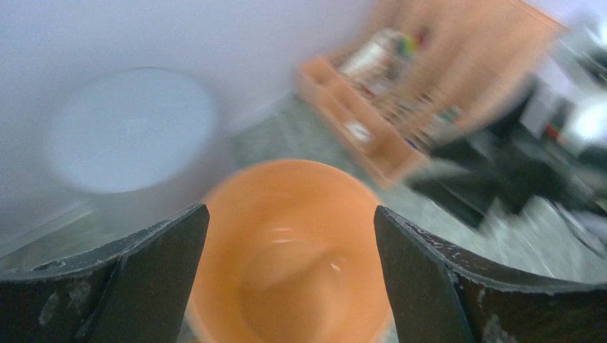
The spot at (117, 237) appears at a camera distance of 57 cm.
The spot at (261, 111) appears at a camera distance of 74 cm.
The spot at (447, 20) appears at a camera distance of 65 cm.
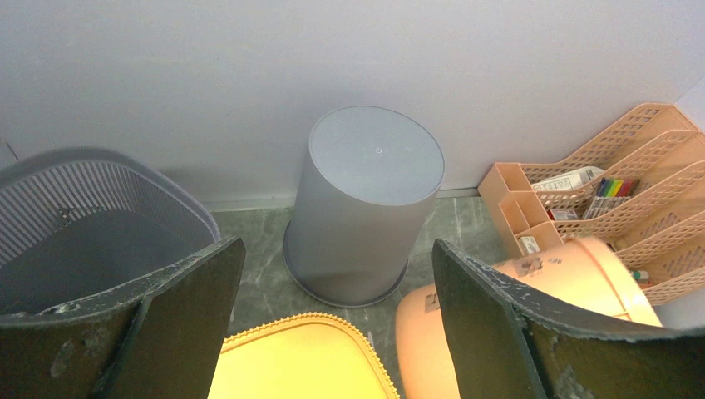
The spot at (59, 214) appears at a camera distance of 41 cm.
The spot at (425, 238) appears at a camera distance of 76 cm.
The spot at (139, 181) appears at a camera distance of 40 cm.
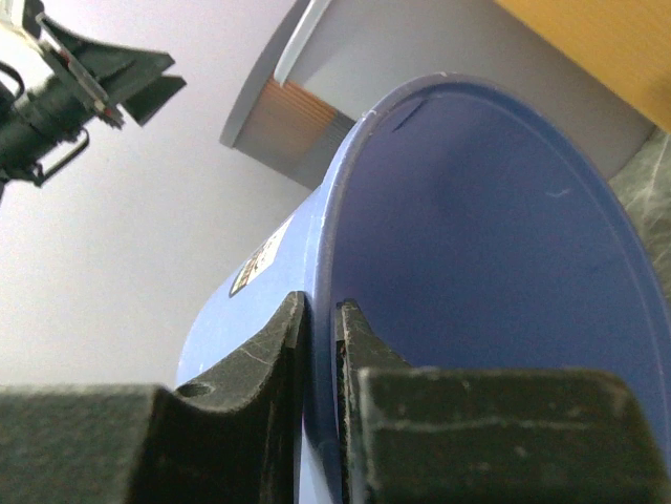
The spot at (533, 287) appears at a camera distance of 23 cm.
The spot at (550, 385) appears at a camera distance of 3 cm.
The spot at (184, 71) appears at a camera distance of 81 cm.
